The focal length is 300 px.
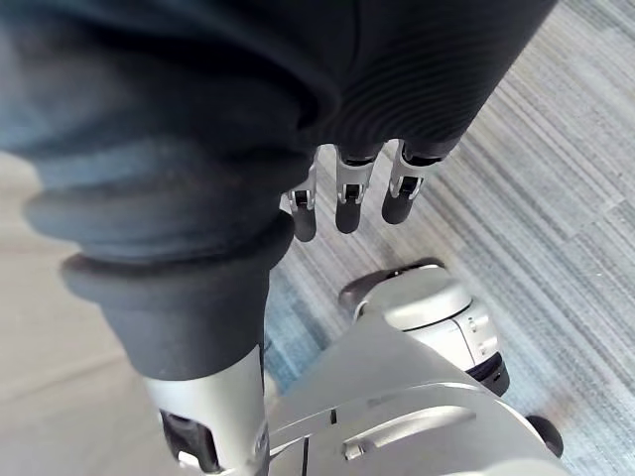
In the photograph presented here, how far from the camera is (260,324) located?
7.6cm

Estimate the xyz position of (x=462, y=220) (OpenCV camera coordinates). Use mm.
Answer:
(271, -52, 533)

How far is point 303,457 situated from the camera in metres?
0.14

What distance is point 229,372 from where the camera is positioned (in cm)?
7.0

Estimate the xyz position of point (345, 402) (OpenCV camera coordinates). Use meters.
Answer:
(0.020, 0.087, 0.172)

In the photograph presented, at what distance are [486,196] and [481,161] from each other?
0.214 ft

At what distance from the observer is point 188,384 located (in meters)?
0.07

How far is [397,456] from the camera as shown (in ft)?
0.41

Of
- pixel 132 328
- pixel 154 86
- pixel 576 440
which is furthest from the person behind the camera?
pixel 576 440

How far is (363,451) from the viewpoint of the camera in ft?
0.43

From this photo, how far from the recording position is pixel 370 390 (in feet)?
0.58

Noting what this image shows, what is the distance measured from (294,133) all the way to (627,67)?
2.479 feet

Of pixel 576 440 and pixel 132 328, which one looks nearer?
pixel 132 328

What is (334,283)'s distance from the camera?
57.4 centimetres

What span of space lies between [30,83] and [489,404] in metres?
0.19

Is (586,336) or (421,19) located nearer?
(421,19)

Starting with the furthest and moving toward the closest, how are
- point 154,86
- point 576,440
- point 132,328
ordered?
1. point 576,440
2. point 132,328
3. point 154,86

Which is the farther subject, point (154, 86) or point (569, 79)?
point (569, 79)

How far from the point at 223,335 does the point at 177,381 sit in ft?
0.05

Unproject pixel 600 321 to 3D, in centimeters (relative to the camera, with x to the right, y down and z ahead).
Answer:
(46.7, 11.6, 47.7)

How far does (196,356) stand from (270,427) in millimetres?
139

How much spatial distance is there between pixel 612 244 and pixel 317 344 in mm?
522

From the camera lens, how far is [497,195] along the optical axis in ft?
1.72
